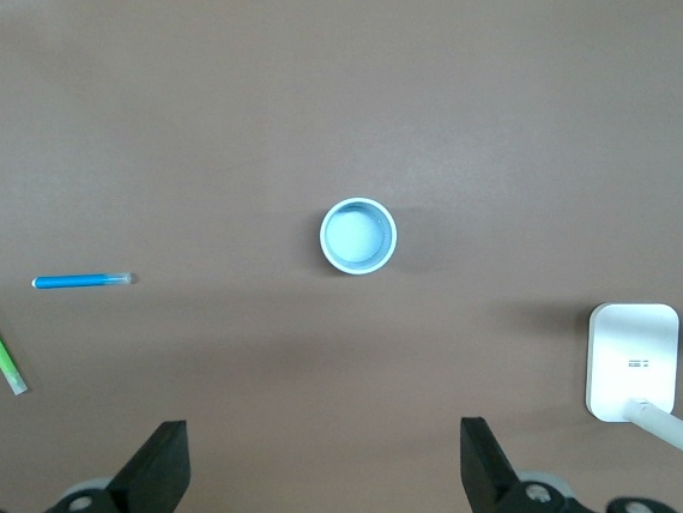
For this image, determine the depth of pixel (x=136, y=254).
approximately 646 millimeters
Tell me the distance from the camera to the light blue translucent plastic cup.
approximately 631 millimeters
